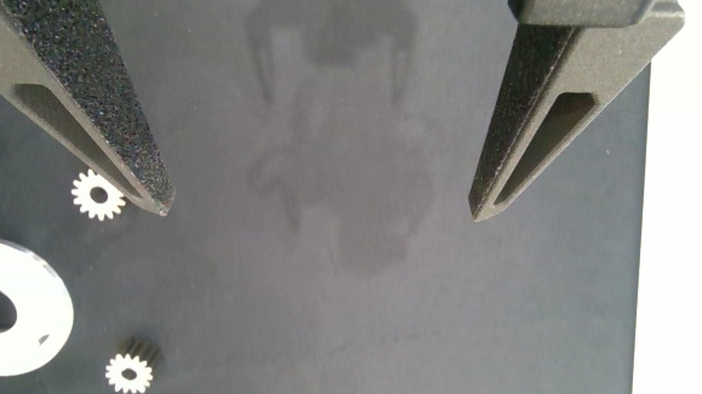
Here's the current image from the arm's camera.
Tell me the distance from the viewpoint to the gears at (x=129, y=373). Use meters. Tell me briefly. Maybe 0.364 m.
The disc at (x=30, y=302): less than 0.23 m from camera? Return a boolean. False
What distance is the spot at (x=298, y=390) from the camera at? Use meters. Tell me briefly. About 0.400 m from the camera.
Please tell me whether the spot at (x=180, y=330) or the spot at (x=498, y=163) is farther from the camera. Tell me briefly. I think the spot at (x=180, y=330).
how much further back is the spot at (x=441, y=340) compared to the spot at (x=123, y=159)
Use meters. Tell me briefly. Around 0.294 m, I think.
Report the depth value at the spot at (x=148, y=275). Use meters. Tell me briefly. Somewhere near 0.361 m.
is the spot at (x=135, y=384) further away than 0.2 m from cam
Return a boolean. True
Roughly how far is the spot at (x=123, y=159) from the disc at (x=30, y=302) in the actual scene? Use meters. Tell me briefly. Best guess: 0.361 m.
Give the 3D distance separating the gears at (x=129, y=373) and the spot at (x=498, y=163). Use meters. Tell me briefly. Straight line: 0.400 m.
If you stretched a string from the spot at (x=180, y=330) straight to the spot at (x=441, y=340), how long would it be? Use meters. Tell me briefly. About 0.255 m.
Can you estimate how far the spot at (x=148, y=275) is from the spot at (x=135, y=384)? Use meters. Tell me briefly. Close to 0.102 m.
